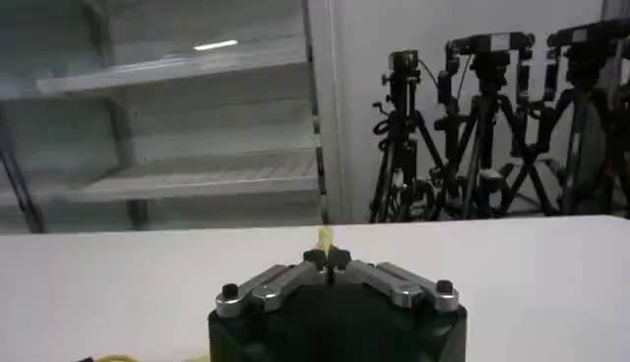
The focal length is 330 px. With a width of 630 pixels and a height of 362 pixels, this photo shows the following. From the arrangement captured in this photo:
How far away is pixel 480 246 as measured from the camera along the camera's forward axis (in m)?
0.408

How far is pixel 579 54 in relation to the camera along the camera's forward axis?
935 millimetres

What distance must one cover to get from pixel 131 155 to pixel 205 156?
35.4cm

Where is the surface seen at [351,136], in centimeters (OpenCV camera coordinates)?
(14.6, -22.5, 144.3)

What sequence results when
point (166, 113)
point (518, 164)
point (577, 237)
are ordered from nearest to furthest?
1. point (577, 237)
2. point (518, 164)
3. point (166, 113)

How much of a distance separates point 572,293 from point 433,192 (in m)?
0.776

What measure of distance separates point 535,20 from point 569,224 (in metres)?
1.226

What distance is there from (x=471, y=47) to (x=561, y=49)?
0.362m

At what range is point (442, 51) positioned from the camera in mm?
1345

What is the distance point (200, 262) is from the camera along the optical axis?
0.442 metres

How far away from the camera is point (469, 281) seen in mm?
346

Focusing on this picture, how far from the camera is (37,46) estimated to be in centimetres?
106.8

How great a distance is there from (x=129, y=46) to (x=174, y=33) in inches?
8.24

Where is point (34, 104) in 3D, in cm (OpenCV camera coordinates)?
(-92.1, -26.8, 104.7)

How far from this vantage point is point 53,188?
109.2 centimetres

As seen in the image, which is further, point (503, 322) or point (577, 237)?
point (577, 237)

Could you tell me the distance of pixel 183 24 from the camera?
128.0 cm

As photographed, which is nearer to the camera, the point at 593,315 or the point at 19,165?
the point at 593,315

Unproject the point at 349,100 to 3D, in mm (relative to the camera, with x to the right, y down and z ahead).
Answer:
(134, -373, 1410)

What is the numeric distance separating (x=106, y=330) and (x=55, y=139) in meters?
1.088

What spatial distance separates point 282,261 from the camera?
0.422m

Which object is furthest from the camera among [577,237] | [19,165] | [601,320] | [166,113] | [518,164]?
[166,113]

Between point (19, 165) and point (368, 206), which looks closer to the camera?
point (19, 165)
